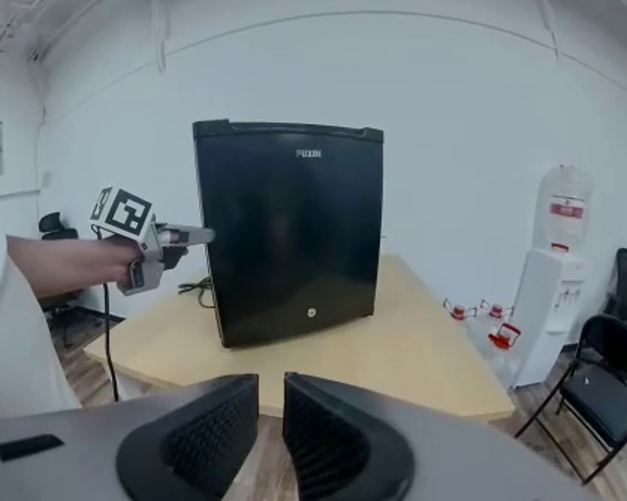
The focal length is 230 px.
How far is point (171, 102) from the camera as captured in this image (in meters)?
1.116

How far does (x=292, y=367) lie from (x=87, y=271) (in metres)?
0.408

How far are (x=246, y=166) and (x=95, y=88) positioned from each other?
2036mm

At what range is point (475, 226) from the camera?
3.818ft

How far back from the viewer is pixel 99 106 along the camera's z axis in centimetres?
110.5

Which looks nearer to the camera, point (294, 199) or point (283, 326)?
point (294, 199)

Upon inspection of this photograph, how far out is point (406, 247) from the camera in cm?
121.7

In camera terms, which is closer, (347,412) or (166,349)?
(347,412)

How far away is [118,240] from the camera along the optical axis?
25.5 cm

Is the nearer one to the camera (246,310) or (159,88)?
(246,310)

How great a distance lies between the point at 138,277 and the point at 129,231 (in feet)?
0.270

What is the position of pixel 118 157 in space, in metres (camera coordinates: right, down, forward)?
(-1.347, -0.697, 1.198)

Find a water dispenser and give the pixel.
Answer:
(560, 257)

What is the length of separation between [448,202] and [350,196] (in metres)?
0.925

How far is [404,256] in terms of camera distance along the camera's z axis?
122.7cm

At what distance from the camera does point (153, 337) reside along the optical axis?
0.481m

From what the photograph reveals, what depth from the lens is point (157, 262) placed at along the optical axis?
30.4 cm

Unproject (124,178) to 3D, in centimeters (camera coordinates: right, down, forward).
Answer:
(-130.2, -53.8, 123.3)
